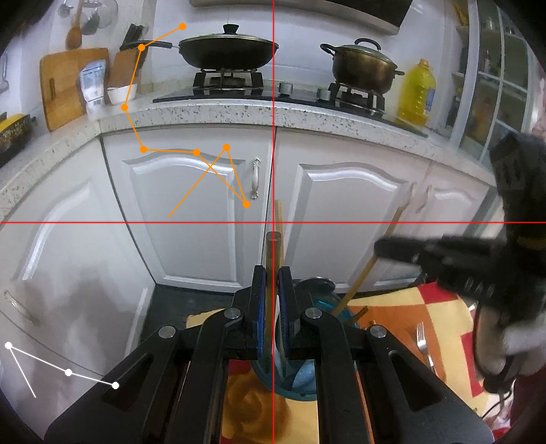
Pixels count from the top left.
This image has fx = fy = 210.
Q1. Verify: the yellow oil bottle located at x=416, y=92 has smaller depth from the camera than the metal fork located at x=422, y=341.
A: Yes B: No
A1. B

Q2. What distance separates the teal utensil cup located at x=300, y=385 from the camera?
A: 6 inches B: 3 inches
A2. A

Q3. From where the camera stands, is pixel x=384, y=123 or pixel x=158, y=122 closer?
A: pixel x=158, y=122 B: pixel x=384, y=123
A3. A

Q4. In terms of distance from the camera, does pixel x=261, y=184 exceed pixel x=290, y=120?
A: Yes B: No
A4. A

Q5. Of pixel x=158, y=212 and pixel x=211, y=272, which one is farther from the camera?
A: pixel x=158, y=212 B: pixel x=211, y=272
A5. B

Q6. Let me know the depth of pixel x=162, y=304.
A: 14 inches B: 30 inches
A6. B

